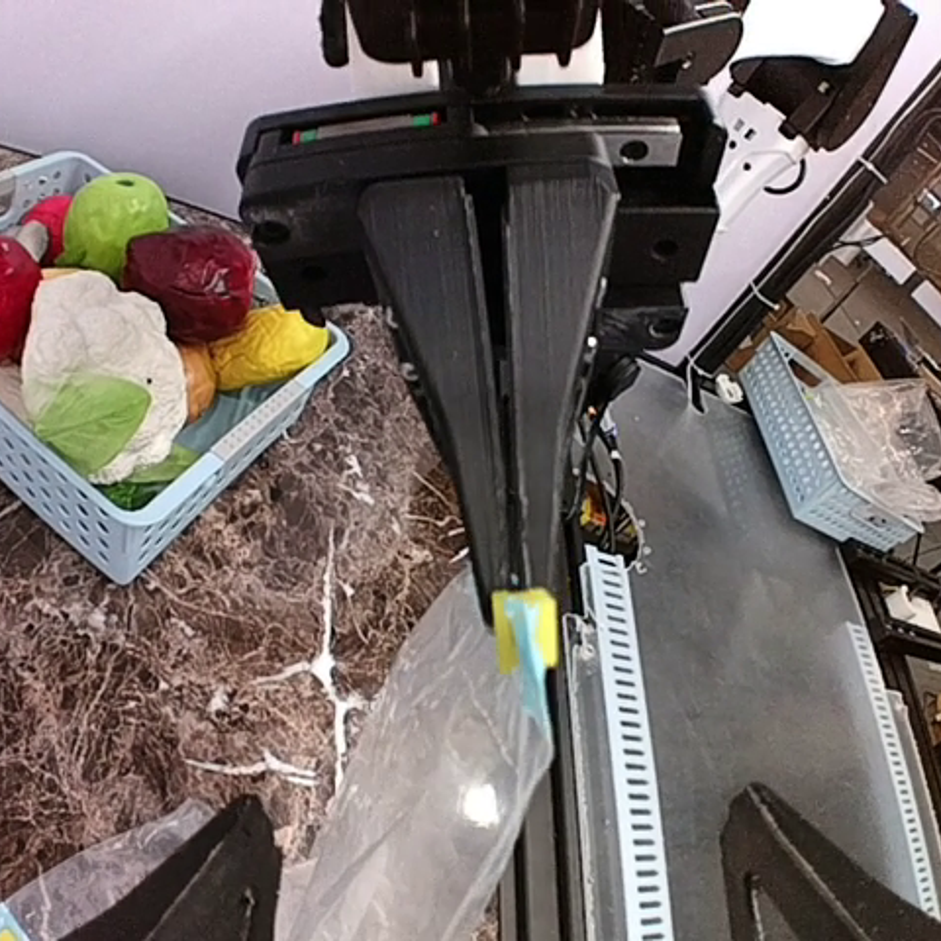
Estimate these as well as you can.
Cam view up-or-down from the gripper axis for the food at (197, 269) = up
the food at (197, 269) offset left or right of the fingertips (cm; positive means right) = -17
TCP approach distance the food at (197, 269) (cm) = 30
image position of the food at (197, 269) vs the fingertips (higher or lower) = higher
